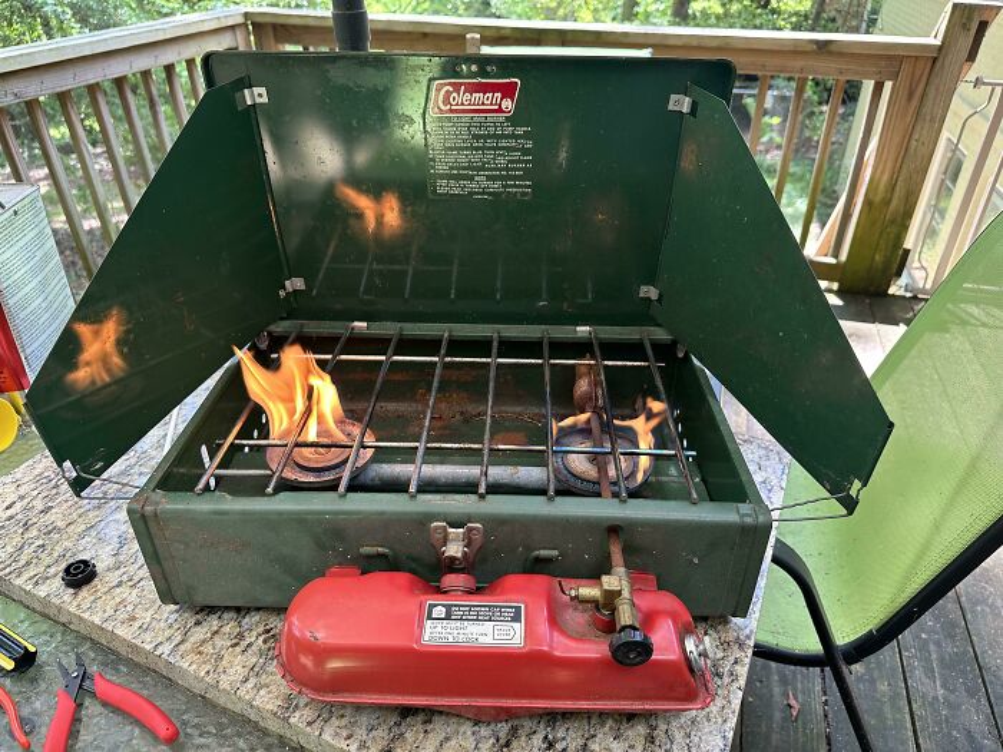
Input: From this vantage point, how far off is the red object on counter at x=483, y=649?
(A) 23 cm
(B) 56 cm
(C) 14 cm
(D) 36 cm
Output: B
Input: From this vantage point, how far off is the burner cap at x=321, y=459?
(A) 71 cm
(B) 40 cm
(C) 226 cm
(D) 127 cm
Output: A
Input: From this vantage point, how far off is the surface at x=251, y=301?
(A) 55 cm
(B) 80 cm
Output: B
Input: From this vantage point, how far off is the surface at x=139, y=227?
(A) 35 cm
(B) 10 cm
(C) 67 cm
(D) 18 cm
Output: C
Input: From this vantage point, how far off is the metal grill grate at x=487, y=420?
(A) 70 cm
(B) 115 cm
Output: A
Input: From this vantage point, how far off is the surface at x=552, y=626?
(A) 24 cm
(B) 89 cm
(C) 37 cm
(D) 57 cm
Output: D
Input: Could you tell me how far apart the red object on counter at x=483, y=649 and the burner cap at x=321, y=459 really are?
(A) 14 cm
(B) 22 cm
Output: B
